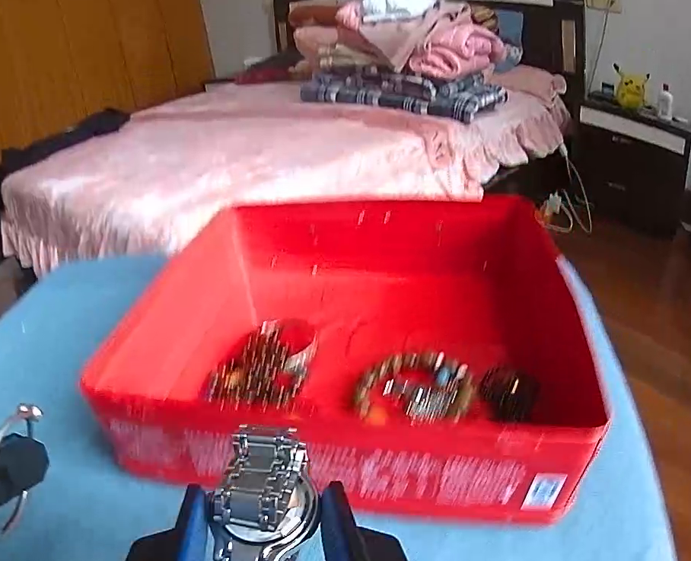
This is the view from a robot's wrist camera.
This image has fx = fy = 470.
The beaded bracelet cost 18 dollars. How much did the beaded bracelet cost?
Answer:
The beaded bracelet cost 18 dollars.
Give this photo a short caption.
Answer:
Sorting jewelry into a bedroom box
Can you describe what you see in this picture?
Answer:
A gripper is by a silver metal watch in front of a red box holding beaded bracelets and other small items on a blue surface, with a pink-covered bed behind it in a bedroom.
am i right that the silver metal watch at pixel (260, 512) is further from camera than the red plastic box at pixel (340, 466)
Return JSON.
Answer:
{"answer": false}
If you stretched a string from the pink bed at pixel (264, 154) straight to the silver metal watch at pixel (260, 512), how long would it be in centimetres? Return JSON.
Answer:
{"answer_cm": 91.3}
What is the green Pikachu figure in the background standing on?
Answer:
The Pikachu figure is yellow, not green, and it stands on a dark cabinet with a light band near the top.
